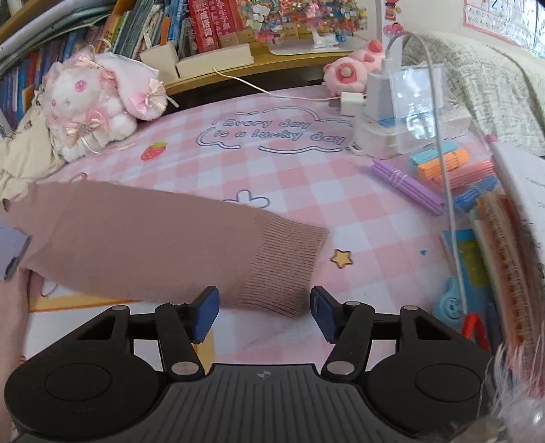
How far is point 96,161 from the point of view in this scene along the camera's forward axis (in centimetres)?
33.7

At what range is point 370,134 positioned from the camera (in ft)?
0.774

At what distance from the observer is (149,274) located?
191 millimetres

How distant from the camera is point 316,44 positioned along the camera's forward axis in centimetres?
37.6

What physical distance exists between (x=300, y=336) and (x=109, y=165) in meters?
0.337

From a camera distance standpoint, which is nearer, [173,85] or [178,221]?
[178,221]

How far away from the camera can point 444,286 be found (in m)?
0.155

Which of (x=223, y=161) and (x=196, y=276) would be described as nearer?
(x=196, y=276)

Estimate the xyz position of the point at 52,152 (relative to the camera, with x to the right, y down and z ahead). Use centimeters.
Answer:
(-39.3, -12.8, 34.0)

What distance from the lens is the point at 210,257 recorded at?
19.4cm

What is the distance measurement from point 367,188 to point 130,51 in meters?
0.463

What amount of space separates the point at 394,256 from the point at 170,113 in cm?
39.1

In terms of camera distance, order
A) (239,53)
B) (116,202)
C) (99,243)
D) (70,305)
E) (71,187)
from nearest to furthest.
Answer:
1. (70,305)
2. (99,243)
3. (116,202)
4. (71,187)
5. (239,53)

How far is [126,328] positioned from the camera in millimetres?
70

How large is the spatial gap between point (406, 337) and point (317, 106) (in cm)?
32.7

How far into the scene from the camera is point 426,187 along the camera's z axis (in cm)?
20.2

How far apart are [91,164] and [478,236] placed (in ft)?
1.592

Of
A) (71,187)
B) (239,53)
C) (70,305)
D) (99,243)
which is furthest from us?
(239,53)

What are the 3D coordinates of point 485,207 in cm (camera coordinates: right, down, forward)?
(16.5, -1.2, 15.6)

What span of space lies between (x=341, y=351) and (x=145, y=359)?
14.7cm

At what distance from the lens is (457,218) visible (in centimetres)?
18.1

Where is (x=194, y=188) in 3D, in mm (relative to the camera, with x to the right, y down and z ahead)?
(-78, -34, 255)
